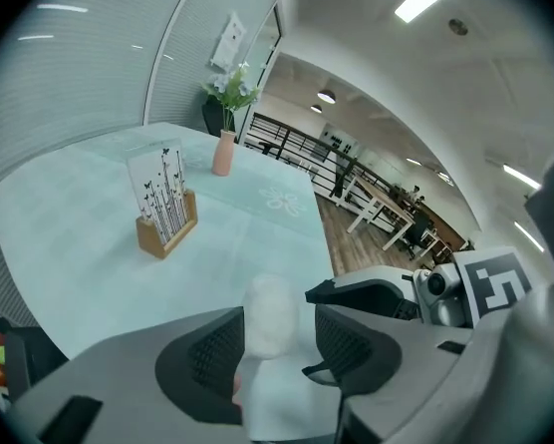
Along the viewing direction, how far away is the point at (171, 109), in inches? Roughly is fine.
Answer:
Maybe 31 in.
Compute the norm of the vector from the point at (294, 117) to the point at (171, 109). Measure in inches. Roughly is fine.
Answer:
Somewhere around 131 in.
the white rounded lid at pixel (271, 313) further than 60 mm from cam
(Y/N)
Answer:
Y.
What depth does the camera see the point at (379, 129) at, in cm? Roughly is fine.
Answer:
295 cm.
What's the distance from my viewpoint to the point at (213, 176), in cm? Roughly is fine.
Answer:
The depth is 43 cm.
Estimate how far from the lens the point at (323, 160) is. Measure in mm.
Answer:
Approximately 3195 mm.
